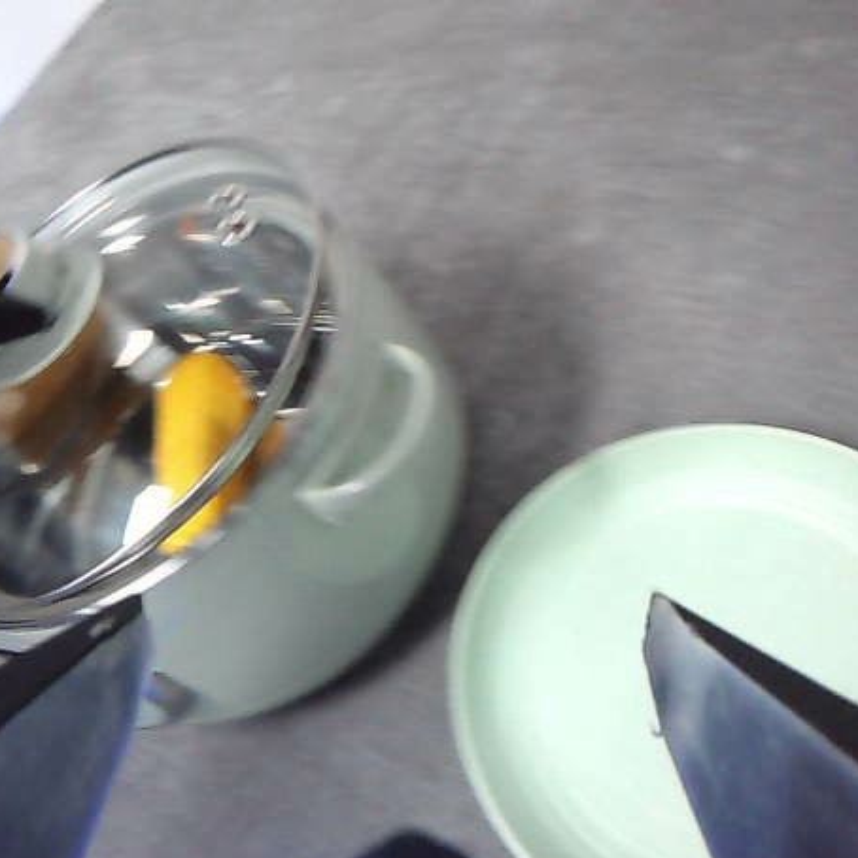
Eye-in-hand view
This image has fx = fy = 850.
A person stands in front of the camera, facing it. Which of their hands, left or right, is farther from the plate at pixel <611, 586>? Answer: Right
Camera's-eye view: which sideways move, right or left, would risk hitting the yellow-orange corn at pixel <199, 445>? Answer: Left
